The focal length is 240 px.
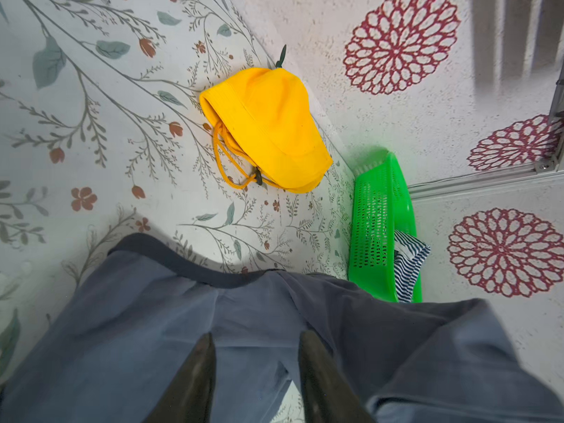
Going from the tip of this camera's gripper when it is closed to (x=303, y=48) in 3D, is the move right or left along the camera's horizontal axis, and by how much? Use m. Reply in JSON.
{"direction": "right", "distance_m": 0.043}

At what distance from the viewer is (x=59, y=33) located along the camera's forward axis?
160 mm

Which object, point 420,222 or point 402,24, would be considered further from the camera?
point 420,222

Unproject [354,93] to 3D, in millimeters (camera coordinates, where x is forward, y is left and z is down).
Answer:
(489, -144, -223)

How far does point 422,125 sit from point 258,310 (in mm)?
523

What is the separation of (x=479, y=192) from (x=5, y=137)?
0.911m

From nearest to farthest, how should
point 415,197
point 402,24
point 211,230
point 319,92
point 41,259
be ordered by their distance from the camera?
1. point 41,259
2. point 211,230
3. point 402,24
4. point 319,92
5. point 415,197

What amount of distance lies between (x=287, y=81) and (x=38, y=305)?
0.374m

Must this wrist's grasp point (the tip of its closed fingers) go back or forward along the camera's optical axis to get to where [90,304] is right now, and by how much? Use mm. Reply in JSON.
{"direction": "forward", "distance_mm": 43}

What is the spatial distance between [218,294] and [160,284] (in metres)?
0.054

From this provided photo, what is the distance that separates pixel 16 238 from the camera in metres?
0.129

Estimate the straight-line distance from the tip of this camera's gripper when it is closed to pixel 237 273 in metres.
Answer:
0.154

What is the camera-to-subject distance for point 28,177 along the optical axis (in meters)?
0.137

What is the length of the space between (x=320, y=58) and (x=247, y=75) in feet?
0.640

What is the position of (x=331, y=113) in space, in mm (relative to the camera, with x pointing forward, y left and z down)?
(533, -107, -204)

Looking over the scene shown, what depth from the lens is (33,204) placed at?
0.449 ft

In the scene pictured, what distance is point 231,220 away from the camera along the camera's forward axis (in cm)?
26.4

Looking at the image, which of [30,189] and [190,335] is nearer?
[30,189]

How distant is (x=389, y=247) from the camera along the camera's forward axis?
1.579 feet

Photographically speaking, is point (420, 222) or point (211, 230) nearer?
point (211, 230)

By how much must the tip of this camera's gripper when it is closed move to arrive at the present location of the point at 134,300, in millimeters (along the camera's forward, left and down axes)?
(63, 96, 8)

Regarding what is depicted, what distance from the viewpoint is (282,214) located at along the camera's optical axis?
0.339m

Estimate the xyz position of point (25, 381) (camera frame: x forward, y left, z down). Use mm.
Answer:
(117, 136, 85)

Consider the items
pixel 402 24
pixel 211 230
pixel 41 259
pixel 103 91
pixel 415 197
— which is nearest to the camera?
pixel 41 259

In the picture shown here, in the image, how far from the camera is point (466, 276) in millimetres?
664

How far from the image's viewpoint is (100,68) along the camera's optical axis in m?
0.178

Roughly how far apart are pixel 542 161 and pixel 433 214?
249 millimetres
